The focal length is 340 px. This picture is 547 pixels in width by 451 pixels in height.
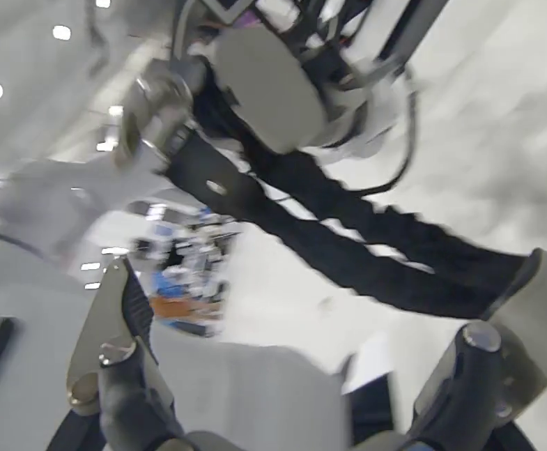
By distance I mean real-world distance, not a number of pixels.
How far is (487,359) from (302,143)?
0.120 m

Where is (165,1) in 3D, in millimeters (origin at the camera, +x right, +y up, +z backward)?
(-2075, 4241, -6524)

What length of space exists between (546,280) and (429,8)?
1195mm

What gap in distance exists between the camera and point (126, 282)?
109 mm

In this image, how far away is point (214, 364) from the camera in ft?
1.494

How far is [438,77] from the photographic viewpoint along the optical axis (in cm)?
44.8

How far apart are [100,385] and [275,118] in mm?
122

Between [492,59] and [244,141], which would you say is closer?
[244,141]

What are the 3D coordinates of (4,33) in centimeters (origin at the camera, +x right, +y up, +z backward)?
(-318.9, 227.3, -407.8)

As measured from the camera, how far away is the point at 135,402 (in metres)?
0.072

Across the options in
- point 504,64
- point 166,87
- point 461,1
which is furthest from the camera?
point 461,1

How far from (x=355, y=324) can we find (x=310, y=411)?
1264mm

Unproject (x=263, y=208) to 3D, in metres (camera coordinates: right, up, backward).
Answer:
(-0.006, 0.007, -0.155)

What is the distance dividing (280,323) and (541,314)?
282.7 cm

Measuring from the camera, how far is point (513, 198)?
0.909 feet

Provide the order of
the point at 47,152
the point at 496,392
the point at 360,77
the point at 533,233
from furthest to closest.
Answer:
1. the point at 47,152
2. the point at 533,233
3. the point at 360,77
4. the point at 496,392

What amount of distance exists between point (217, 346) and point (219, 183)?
393 millimetres

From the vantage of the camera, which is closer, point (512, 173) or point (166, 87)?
point (166, 87)

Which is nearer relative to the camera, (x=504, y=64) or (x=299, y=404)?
(x=504, y=64)

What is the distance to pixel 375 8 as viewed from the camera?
2705 millimetres

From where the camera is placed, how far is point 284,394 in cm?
46.8

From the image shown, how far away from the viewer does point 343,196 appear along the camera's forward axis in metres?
0.166

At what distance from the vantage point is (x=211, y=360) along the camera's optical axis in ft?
1.502
